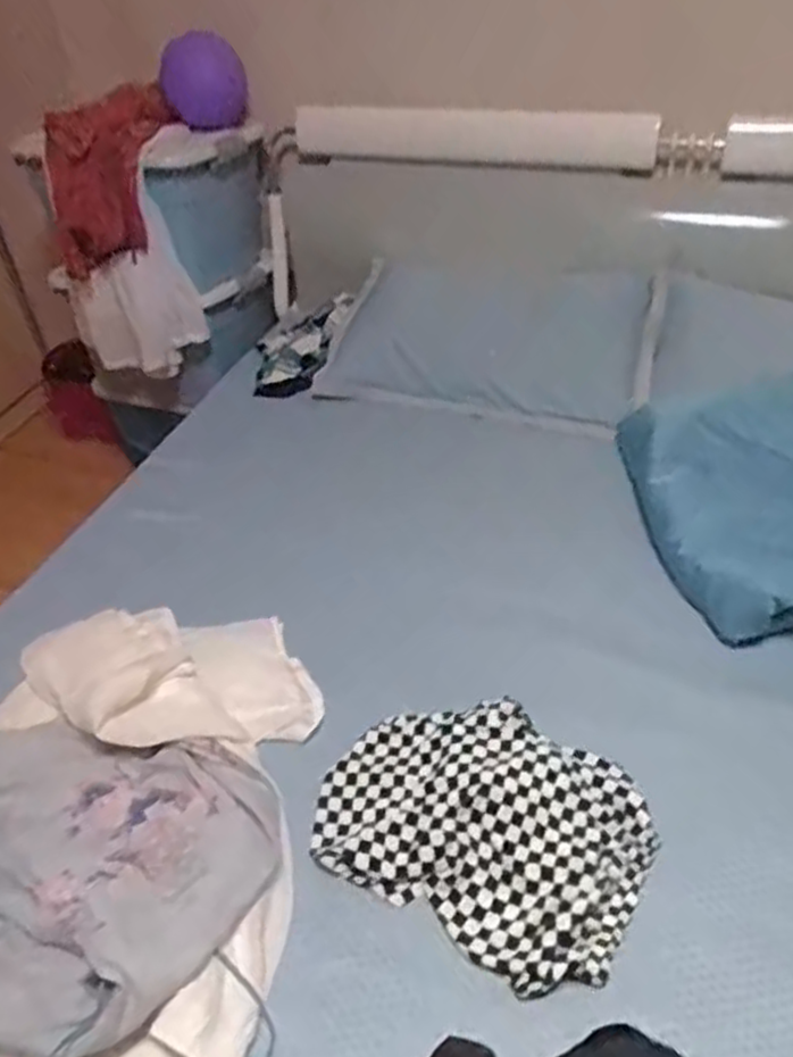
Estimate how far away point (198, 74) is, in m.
1.51
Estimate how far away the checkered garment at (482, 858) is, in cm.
97.1
